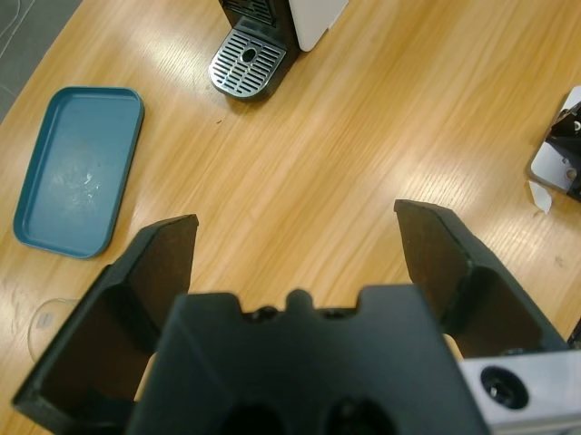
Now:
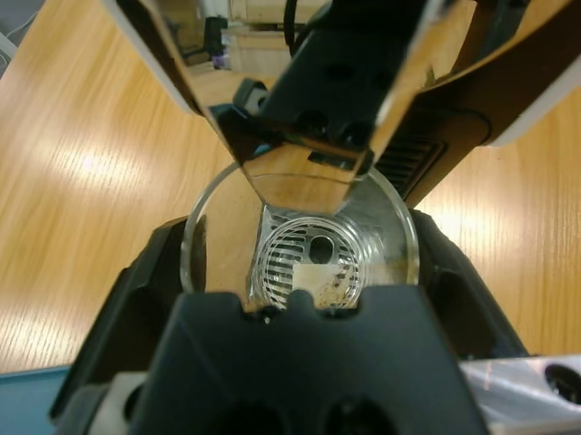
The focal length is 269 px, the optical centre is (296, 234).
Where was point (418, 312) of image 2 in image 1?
on the gripper
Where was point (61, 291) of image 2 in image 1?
[131, 59]
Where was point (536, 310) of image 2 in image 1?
[345, 121]
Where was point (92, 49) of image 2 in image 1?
out of view
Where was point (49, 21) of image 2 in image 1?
out of view
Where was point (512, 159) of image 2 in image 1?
[378, 43]
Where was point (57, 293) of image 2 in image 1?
[129, 60]
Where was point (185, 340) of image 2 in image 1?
on the gripper
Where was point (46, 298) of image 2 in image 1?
[123, 61]
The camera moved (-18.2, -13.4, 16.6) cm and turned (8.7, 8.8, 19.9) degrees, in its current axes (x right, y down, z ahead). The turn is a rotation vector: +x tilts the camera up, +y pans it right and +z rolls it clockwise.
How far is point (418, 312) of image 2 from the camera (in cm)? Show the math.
Same point in image 1: it moves with the camera, so can't triangulate
Depth by eye ≈ 5.2 cm
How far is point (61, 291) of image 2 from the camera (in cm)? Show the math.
Same point in image 1: (131, 59)
Lens distortion: small
With the camera's turn undone = (131, 59) rotated by (-8.7, -8.8, -19.9) degrees = (35, 169)
Shift in y = 169 − 291 = -122 px
Pixels from centre = 169 − 234 = -65 px
Depth = (focal length × move down − pixels from centre × move ahead) / shift = (269 × (-13.4) − (-65) × 16.6) / (-122) = (-3604.6 − (-1079)) / (-122) = -2525.6 / (-122) = 20.7 cm
